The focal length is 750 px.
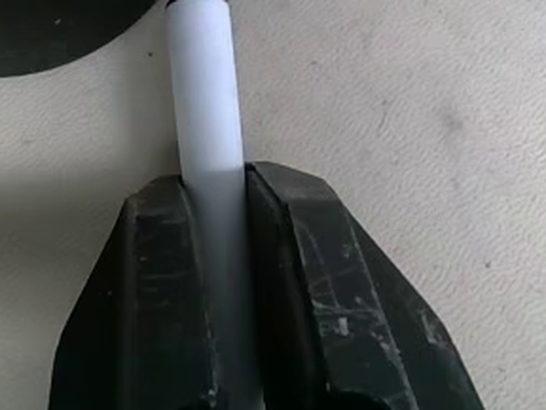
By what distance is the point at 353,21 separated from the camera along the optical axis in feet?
0.380

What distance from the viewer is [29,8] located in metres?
0.092

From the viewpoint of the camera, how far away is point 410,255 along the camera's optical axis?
10.6 centimetres

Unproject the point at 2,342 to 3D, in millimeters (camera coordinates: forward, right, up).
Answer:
(99, -36, -19)

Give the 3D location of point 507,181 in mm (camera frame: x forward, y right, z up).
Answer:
(111, 32, 4)

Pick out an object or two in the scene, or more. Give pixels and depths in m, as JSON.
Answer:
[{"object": "white marker", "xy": [200, 82], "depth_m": 0.103}]

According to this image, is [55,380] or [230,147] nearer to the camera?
[55,380]

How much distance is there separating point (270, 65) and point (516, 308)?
1.84 inches

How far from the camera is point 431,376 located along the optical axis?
2.68 inches

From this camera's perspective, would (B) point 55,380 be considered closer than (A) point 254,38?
Yes

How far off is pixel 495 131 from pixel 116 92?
2.17 inches

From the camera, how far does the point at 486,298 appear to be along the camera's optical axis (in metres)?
0.106

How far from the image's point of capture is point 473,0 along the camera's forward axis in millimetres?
119

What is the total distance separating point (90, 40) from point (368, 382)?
67 millimetres

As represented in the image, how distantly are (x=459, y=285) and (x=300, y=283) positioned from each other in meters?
0.039

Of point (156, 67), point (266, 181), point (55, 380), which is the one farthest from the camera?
point (156, 67)

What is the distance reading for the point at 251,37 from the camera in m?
0.113

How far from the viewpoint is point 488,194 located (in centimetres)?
11.0
